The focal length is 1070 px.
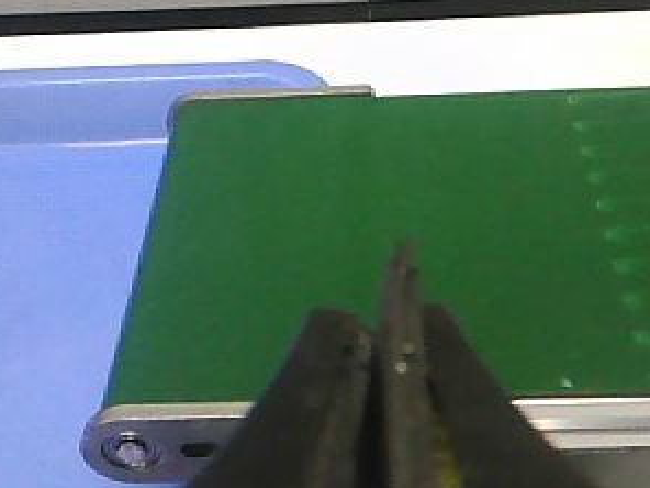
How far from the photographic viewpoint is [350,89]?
42.2 cm

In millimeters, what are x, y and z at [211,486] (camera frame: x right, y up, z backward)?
(-8, -18, -84)

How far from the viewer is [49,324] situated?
43.1 centimetres

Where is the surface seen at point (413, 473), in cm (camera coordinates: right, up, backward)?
(0.7, -1.8, -8.7)

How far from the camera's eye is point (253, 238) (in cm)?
36.3

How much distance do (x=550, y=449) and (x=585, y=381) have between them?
22.8 cm

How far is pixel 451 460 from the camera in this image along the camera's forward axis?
85 millimetres

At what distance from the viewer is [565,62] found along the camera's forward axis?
1.790ft

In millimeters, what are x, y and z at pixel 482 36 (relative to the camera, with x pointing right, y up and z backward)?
(85, 112, -572)

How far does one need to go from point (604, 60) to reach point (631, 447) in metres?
0.28

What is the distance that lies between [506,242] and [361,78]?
0.717 feet

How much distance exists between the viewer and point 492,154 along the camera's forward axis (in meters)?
0.39

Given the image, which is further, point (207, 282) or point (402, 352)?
point (207, 282)

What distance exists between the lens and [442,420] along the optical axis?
0.09 meters

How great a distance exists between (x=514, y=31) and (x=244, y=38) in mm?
148

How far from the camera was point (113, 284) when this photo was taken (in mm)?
444

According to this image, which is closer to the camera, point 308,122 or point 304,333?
point 304,333

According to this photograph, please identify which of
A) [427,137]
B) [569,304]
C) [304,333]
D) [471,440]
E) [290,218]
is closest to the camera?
[471,440]

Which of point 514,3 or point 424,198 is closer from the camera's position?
point 424,198

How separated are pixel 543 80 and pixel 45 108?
0.24 meters

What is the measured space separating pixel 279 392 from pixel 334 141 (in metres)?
0.30

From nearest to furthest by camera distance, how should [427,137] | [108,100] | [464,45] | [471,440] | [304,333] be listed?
[471,440]
[304,333]
[427,137]
[108,100]
[464,45]

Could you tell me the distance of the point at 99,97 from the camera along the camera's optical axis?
50.3 centimetres
